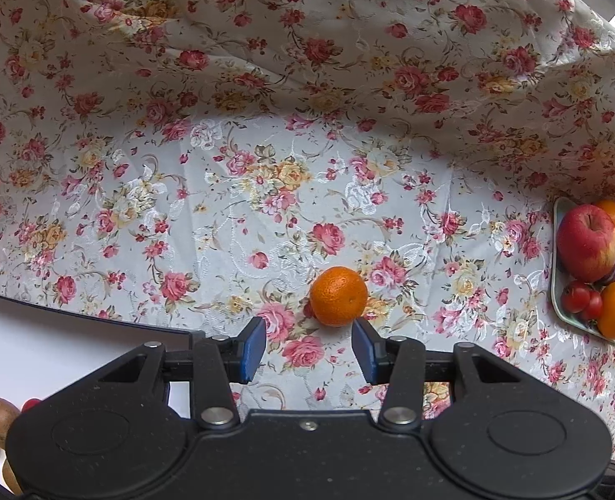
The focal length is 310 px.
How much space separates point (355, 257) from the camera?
233mm

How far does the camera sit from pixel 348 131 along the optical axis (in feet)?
0.862

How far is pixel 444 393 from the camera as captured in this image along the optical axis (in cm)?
20.8

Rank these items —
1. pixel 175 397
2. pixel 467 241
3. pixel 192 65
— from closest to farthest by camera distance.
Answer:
1. pixel 175 397
2. pixel 192 65
3. pixel 467 241

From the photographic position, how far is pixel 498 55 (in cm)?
16.9

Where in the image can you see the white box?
[37,355]

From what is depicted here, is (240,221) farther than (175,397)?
Yes

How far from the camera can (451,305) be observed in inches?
9.02

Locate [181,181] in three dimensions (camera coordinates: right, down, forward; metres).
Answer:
(-0.104, -0.056, 0.237)

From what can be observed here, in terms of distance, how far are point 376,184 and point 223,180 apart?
0.125m

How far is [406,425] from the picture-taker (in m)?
0.056

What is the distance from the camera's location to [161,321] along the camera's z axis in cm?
20.8

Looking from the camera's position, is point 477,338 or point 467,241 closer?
point 477,338

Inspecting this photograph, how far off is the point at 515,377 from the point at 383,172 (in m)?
0.213

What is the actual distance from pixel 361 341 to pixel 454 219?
17.9 cm

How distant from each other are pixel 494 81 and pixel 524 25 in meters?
0.060

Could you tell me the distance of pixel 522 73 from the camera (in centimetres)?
17.1

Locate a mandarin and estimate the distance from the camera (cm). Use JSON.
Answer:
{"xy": [338, 296], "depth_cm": 19.3}

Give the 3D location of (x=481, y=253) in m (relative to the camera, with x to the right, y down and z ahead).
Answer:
(0.153, 0.003, 0.242)
